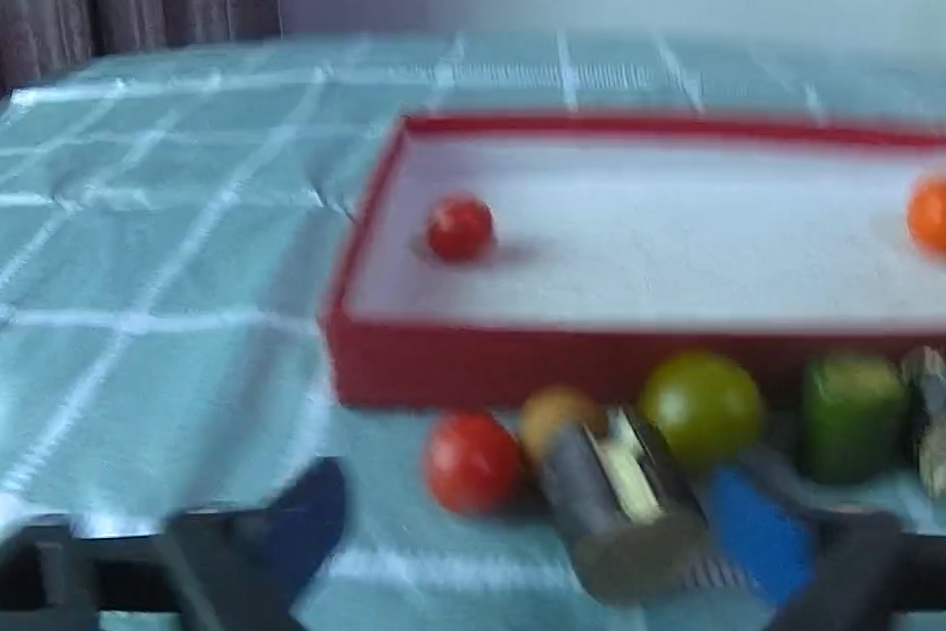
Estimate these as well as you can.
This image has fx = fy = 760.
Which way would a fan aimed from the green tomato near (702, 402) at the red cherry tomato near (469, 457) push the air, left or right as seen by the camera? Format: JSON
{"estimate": "left"}

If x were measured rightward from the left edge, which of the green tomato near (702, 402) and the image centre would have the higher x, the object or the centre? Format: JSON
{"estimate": "the object"}

